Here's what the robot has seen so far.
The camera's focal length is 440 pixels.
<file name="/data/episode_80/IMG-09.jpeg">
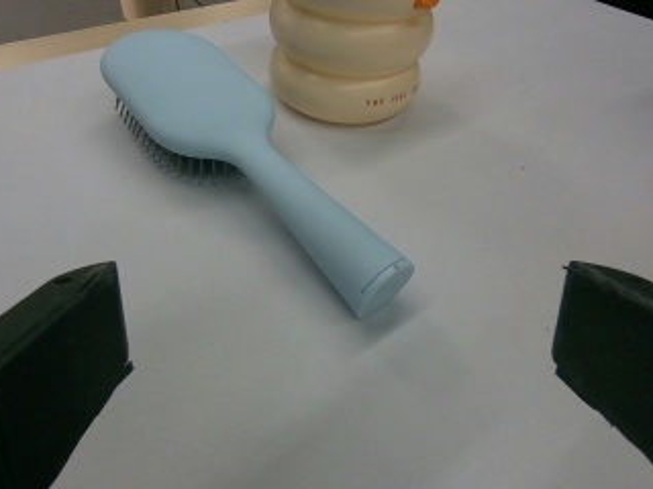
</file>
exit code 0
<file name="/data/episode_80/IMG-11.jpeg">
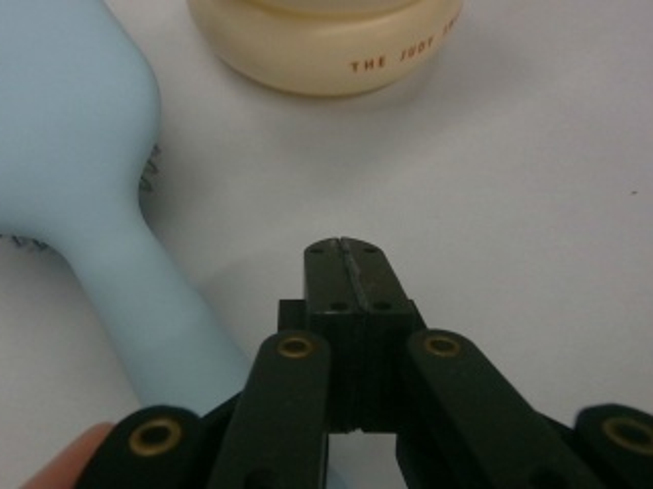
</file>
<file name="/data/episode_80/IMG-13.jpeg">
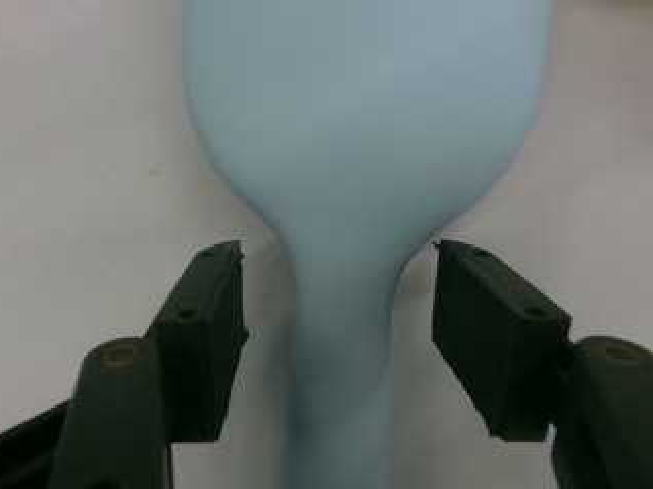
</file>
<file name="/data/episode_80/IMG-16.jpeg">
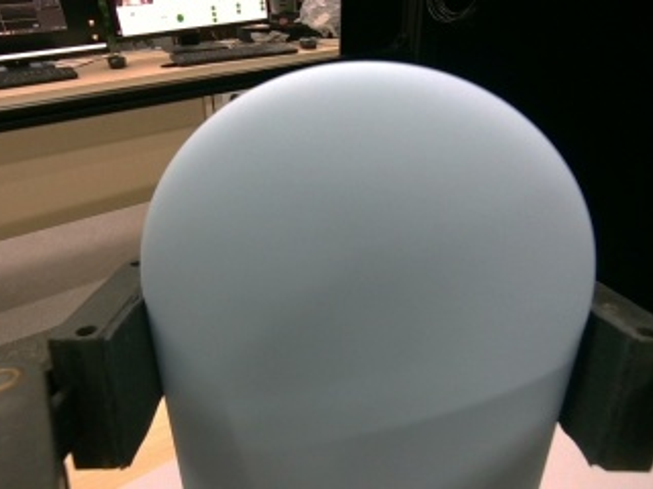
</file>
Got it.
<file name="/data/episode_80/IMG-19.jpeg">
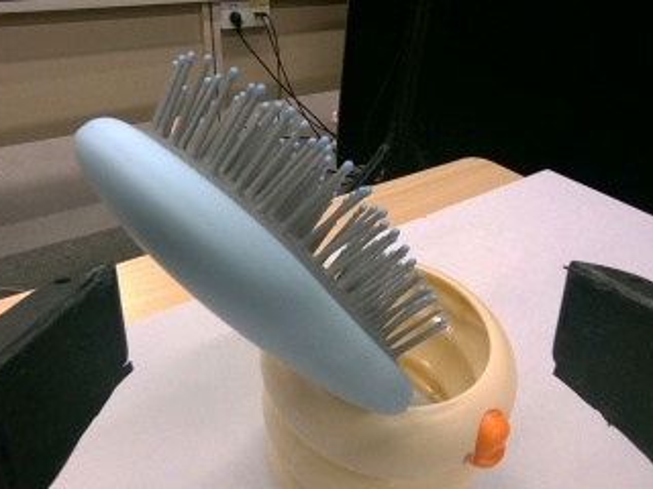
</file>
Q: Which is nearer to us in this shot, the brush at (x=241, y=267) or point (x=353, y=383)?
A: brush at (x=241, y=267)
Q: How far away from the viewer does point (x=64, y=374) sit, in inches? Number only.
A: 2.6
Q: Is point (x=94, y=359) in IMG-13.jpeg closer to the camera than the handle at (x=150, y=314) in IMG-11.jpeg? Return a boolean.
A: True
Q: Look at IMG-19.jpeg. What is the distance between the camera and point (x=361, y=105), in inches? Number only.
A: 56.5
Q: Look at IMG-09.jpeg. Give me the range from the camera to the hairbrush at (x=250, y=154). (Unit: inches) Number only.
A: 8.4
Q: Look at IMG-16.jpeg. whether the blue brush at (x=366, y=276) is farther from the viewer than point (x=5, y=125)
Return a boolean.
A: False
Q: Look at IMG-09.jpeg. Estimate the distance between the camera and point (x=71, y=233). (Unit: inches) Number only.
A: 8.0
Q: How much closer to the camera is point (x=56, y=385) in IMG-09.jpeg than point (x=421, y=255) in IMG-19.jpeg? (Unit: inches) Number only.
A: 12.9
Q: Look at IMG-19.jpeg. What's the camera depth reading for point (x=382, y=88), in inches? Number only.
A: 54.6
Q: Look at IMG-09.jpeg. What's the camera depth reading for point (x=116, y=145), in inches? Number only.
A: 10.0
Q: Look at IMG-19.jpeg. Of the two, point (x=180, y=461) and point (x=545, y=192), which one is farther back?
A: point (x=545, y=192)
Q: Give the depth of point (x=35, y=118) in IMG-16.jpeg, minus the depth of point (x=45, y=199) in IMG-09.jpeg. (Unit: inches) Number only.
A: 24.1
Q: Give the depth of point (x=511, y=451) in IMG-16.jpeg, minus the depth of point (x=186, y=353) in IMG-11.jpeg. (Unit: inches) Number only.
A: -0.8
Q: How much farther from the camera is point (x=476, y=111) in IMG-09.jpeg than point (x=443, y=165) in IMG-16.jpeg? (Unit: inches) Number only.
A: 10.4
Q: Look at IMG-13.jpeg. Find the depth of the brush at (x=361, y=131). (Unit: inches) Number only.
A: 3.1
